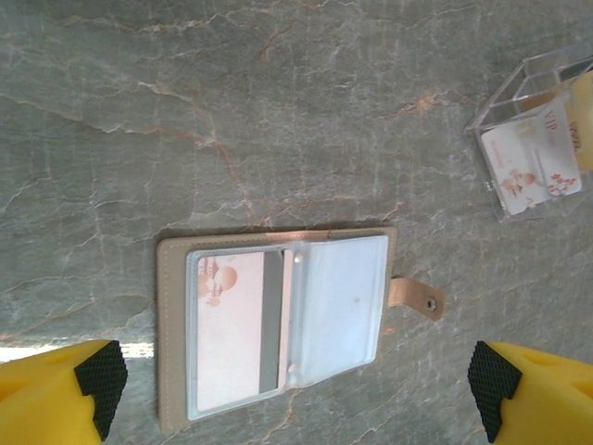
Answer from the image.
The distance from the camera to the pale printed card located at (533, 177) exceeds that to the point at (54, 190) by 140 mm.
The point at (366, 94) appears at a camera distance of 225 mm.
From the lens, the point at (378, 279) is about 245 mm away.
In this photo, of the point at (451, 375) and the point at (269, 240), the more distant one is the point at (451, 375).
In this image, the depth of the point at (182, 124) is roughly 173 mm.
